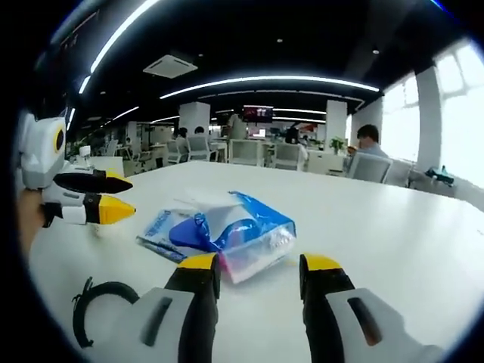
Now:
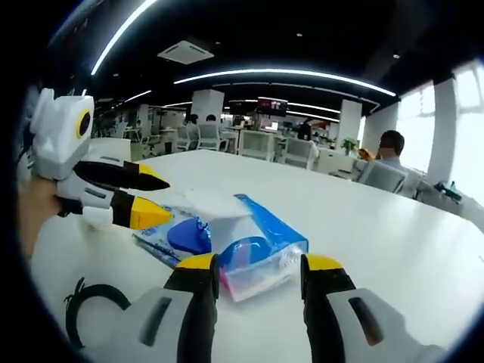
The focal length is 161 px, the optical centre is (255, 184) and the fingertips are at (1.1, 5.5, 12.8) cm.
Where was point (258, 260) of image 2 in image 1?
[250, 239]
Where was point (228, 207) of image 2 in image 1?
[220, 199]
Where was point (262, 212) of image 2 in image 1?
[252, 202]
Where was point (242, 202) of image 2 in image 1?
[233, 195]
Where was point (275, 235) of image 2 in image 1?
[263, 218]
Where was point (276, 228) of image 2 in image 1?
[264, 213]
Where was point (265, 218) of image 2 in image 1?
[255, 206]
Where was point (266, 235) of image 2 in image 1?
[255, 218]
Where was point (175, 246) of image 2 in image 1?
[177, 243]
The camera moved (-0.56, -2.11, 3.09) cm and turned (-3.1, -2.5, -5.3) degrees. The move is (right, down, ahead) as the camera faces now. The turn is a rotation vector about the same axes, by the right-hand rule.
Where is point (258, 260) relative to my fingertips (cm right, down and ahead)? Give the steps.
In image 1: (250, 239)
Lens distortion: too large to triangulate
Estimated depth ≈ 14.2 cm
Right of the camera ≈ 0.3 cm
Down from the camera ≈ 7.3 cm
Offset = (right, down, depth) − fingertips = (0.3, 7.3, 14.2) − (1.1, 5.5, 12.8) = (-0.8, 1.8, 1.4) cm
Would closing now pinch that exact spot? maybe
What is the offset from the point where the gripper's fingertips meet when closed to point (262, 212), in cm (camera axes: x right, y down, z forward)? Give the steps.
In image 1: (252, 202)
Lens distortion: small
With the camera's turn undone = (252, 202) rotated by (3.1, 2.5, 5.3) degrees = (258, 193)
Shift in y = 193 − 212 = -19 px
Pixels from centre = 193 − 184 = 9 px
Depth = (focal length × move down − pixels from centre × move ahead) / shift = (161 × (-2.11) − 9 × 3.09) / (-19) = (-339.71 − 27.81) / (-19) = -367.52 / (-19) = 19.3 cm
Right of the camera = (x − centre x) × depth / focal length = (262 − 255) × 19.3 / 161 = 0.8 cm
Down from the camera = (y − centre y) × depth / focal length = (212 − 184) × 19.3 / 161 = 3.4 cm
Offset = (right, down, depth) − fingertips = (0.8, 3.4, 19.3) − (1.1, 5.5, 12.8) = (-0.3, -2.1, 6.5) cm
Would closing now pinch that exact spot? no
